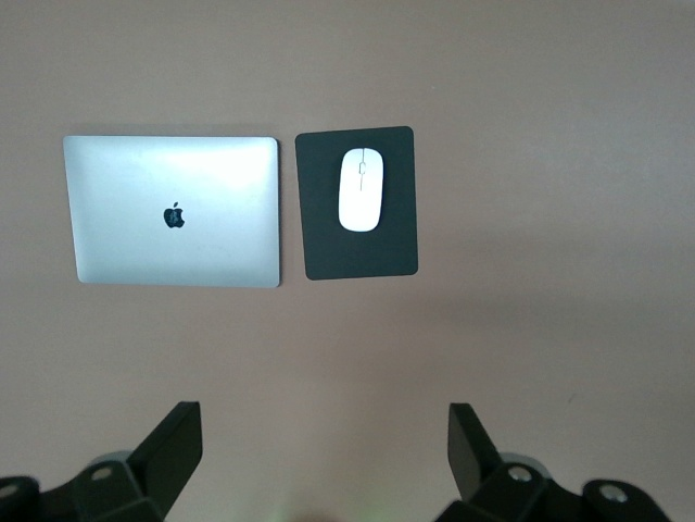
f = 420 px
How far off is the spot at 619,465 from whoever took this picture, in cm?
~66.5 cm
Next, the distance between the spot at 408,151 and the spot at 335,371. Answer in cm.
~34.4 cm
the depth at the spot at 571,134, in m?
~0.575 m
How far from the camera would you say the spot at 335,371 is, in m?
~0.649 m
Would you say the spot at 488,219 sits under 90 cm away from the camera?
yes
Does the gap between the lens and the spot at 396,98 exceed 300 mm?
yes
